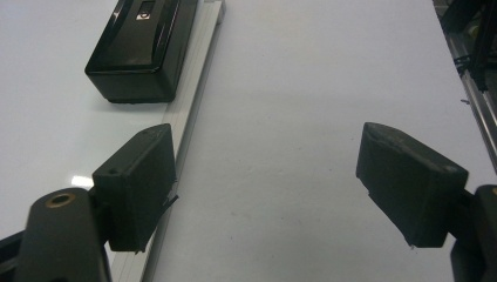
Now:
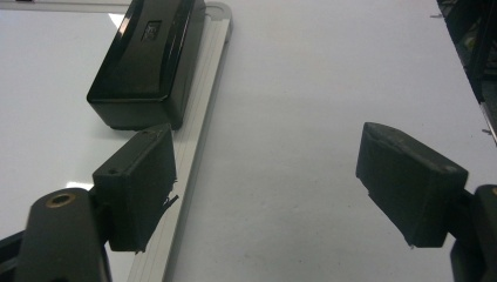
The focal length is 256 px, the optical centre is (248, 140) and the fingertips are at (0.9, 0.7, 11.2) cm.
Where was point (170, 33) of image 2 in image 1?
[163, 11]
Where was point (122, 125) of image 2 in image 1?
[119, 97]
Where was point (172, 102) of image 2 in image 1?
[164, 73]
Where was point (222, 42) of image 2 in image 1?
[213, 23]
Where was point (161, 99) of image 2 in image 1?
[153, 70]
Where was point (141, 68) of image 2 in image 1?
[135, 43]
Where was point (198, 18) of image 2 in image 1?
[191, 1]
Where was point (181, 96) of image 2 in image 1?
[173, 70]
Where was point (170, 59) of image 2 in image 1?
[162, 34]
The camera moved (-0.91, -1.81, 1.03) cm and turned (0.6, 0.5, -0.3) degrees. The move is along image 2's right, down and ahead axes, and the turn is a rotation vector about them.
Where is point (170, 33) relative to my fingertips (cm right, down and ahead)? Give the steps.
In image 1: (163, 11)
Lens distortion: small
Without the rotation = (163, 11) rotated by (-0.6, -0.5, 0.3) degrees = (162, 14)
Parallax in y = 14 - 33 = -19 px
Pixels from centre = 14 - 140 = -126 px
Depth = (focal length * move down - pixels from centre * move ahead) / parallax = (256 * (-1.81) - (-126) * 1.03) / (-19) = (-463.36 - (-129.78)) / (-19) = -333.58 / (-19) = 17.6 cm
Right of the camera = (x - centre x) * depth / focal length = (170 - 248) * 17.6 / 256 = -5.4 cm
Down from the camera = (y - centre y) * depth / focal length = (33 - 140) * 17.6 / 256 = -7.4 cm
Offset = (right, down, depth) - fingertips = (-5.4, -7.4, 17.6) - (0.9, 0.7, 11.2) = (-6.3, -8.1, 6.4) cm
Between the fingers? no
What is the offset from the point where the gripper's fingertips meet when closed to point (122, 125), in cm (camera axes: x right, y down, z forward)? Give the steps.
In image 1: (119, 97)
Lens distortion: small
Without the rotation = (119, 97) rotated by (-0.6, -0.5, 0.3) degrees = (117, 99)
Parallax in y = 99 - 125 = -26 px
Pixels from centre = 99 - 140 = -41 px
Depth = (focal length * move down - pixels from centre * move ahead) / parallax = (256 * (-1.81) - (-41) * 1.03) / (-26) = (-463.36 - (-42.23)) / (-26) = -421.13 / (-26) = 16.2 cm
Right of the camera = (x - centre x) * depth / focal length = (122 - 248) * 16.2 / 256 = -8.0 cm
Down from the camera = (y - centre y) * depth / focal length = (125 - 140) * 16.2 / 256 = -0.9 cm
Offset = (right, down, depth) - fingertips = (-8.0, -0.9, 16.2) - (0.9, 0.7, 11.2) = (-8.9, -1.6, 5.0) cm
Between the fingers? no
